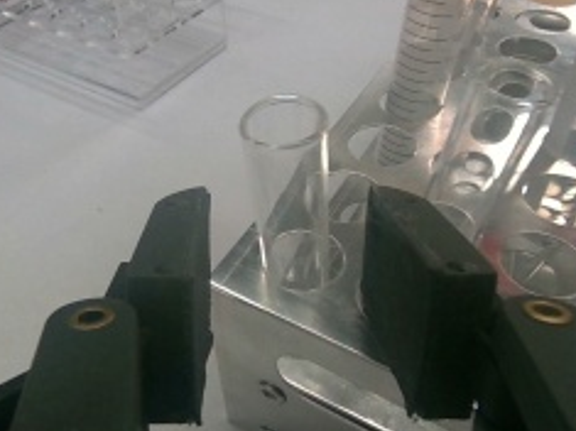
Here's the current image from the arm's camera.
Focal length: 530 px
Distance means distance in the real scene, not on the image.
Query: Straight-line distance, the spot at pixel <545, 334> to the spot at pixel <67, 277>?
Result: Close to 18.4 centimeters.
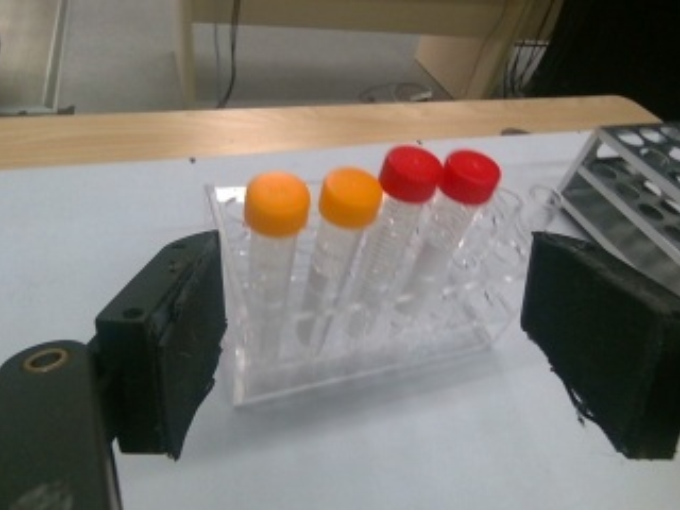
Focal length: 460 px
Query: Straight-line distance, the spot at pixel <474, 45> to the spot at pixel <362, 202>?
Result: Close to 190.1 centimeters.
